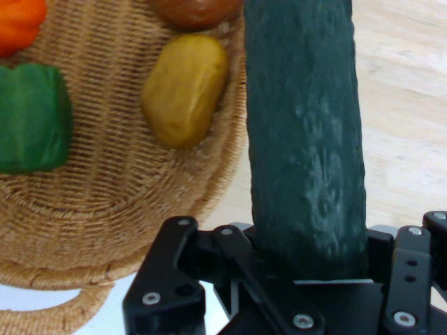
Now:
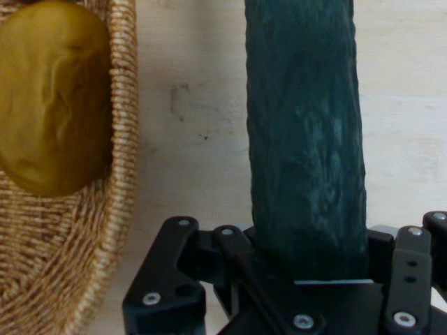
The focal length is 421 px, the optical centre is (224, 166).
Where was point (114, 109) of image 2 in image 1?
[243, 107]
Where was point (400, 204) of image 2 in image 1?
hidden
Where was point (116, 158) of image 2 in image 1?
[239, 132]
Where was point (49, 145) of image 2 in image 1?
[192, 118]
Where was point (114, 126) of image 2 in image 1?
[241, 116]
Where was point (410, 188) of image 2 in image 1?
[367, 186]
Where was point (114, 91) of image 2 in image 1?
[244, 97]
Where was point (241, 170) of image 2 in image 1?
hidden
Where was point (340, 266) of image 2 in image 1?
moved
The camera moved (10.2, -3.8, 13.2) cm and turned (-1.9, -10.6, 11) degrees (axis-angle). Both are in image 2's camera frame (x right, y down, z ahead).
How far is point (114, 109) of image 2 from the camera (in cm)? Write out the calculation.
In image 1: (243, 107)
Lens distortion: small
Corrected for the turn = (243, 107) rotated by (1.9, 10.6, -11) degrees = (309, 81)
Disparity in x = 309 - 114 = 195 px
Pixels from centre = 309 - 224 = 85 px
Depth = (focal length * move right - pixels from centre * move ahead) / disparity = (421 * 10.2 - 85 * 13.2) / 195 = (4294.2 - 1122) / 195 = 3172.2 / 195 = 16.3 cm
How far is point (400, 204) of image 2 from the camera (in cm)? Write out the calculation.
In image 1: hidden, so can't triangulate
Depth by eye ≈ 22.9 cm
